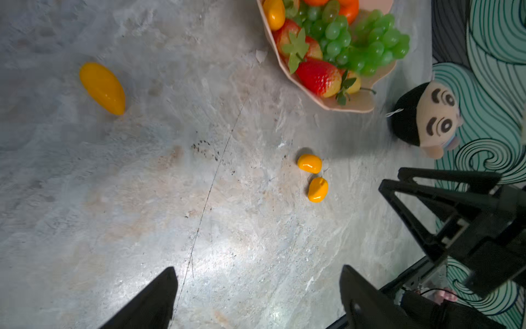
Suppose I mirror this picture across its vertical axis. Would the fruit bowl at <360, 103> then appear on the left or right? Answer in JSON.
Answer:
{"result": "left"}
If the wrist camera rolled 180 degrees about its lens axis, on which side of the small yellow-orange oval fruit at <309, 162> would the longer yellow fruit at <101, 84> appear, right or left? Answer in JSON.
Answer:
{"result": "right"}
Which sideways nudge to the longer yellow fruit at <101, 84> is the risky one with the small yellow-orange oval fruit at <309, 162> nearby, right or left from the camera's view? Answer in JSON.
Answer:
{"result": "right"}
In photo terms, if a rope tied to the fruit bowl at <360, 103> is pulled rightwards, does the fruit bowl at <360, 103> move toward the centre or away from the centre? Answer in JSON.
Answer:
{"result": "away from the centre"}
